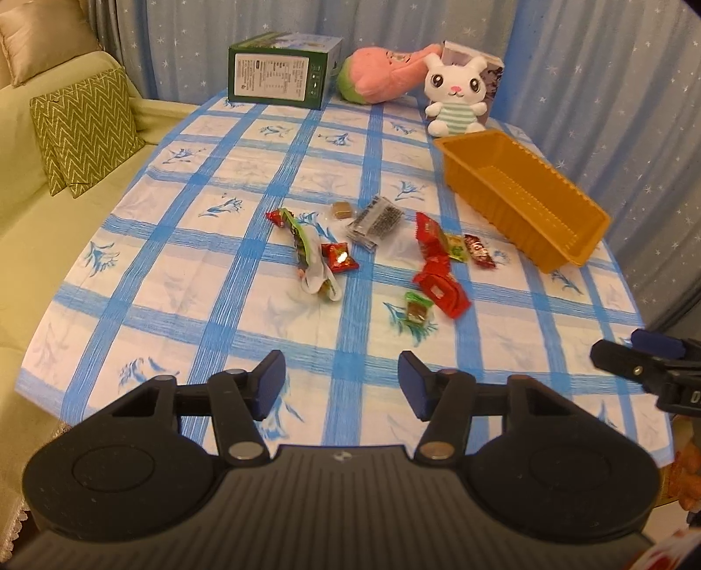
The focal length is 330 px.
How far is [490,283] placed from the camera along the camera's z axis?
362 millimetres

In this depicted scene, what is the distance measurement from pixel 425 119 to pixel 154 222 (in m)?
0.59

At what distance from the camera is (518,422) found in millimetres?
64

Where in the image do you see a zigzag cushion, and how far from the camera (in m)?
(83, 127), 0.757 m

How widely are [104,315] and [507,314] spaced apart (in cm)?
43.0

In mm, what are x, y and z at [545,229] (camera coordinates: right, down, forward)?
(327, -77, 451)

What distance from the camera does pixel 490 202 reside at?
1.347 ft

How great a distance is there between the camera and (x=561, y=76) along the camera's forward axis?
2.015ft

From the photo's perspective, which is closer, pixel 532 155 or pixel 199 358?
pixel 199 358

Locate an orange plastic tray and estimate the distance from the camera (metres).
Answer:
(525, 197), 0.497 metres

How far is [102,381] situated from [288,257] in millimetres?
228

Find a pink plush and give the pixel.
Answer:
(381, 73)

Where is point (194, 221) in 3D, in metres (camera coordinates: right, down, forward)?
(-0.176, -0.067, 0.359)

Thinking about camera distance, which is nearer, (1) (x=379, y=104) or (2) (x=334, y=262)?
(2) (x=334, y=262)

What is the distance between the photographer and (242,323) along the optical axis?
11.28 inches

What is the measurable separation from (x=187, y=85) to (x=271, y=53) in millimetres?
794

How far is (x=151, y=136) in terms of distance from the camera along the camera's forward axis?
3.433 ft

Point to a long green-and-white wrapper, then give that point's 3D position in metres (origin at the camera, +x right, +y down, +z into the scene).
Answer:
(313, 259), at (-0.028, -0.017, 0.316)

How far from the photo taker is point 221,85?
101.6 centimetres

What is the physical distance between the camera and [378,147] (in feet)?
1.72

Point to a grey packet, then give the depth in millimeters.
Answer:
(378, 220), 371 millimeters

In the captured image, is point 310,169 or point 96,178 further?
point 96,178

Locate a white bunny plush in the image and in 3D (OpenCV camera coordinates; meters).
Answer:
(456, 95), at (0.216, -0.346, 0.525)
